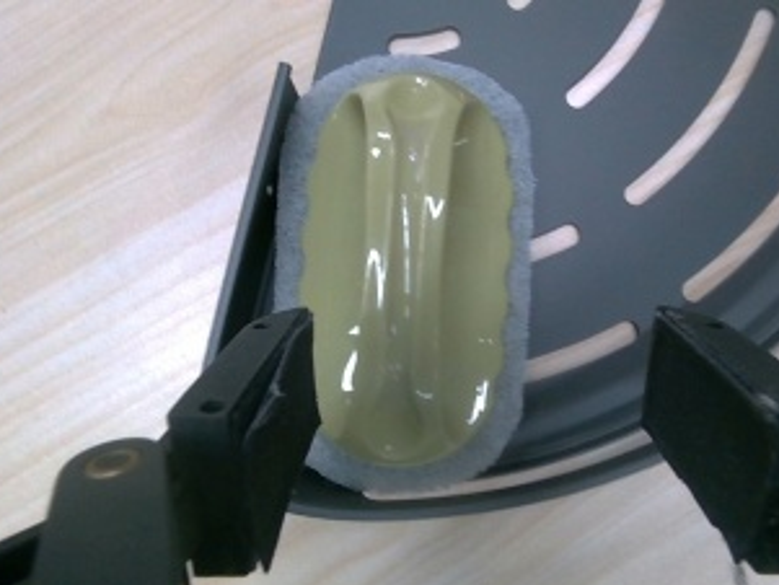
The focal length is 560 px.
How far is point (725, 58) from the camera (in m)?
0.200
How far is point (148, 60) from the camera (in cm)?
19.3
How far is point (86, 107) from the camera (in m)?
0.192
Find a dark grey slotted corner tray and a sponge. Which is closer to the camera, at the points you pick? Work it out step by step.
Dark grey slotted corner tray: pixel (645, 247), depth ≈ 20.0 cm
Sponge: pixel (405, 177), depth ≈ 15.2 cm
Compare the depths: 15.2 < 20.0
Closer: sponge
